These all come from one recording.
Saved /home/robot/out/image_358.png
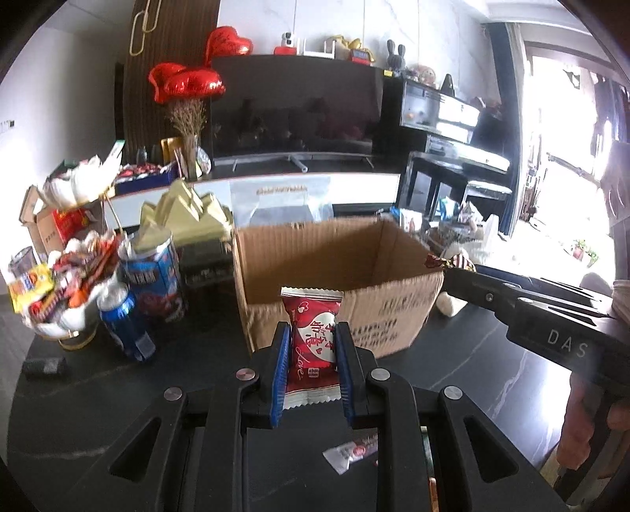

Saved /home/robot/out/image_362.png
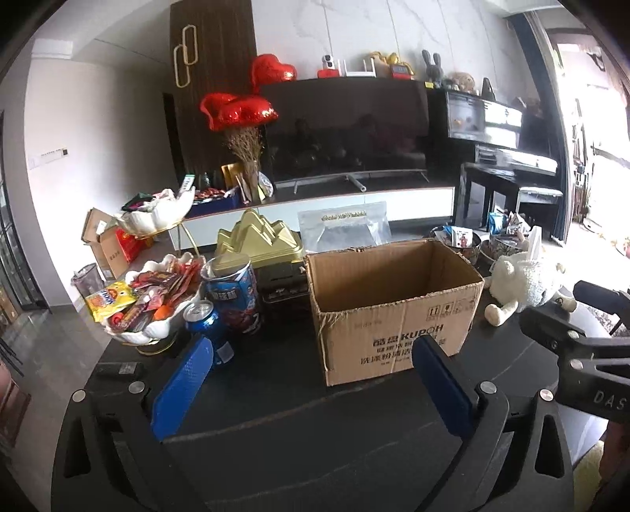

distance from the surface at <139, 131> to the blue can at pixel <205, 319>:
3.279 m
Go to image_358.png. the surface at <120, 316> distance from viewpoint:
0.234 m
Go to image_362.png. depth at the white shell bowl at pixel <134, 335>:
0.319 m
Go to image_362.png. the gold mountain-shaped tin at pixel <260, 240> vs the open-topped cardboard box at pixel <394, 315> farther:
the gold mountain-shaped tin
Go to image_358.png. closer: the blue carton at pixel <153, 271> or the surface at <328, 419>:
the surface at <328, 419>
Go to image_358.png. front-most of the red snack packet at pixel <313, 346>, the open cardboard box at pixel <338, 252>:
the red snack packet
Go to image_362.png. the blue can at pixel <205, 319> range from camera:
0.342 m
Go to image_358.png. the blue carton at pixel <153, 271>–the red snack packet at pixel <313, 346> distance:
0.293 m
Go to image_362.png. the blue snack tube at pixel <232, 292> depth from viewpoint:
0.398 m
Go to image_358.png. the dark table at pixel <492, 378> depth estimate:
0.282 m
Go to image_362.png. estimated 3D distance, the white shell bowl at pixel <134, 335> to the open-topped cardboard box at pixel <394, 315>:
0.405 m
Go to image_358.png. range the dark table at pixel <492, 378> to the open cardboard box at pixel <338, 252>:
0.338 m
